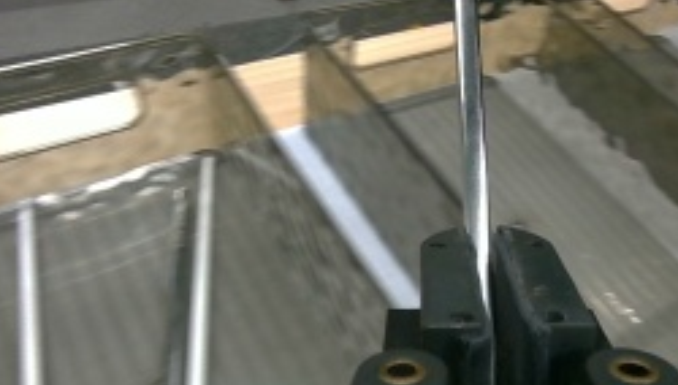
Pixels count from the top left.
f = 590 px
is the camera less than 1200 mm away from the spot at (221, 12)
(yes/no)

no

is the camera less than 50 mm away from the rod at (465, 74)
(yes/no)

no

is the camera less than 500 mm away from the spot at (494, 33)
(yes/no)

yes

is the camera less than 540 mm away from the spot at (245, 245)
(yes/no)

yes

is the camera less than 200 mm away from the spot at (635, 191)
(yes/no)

no

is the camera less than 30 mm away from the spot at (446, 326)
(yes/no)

no

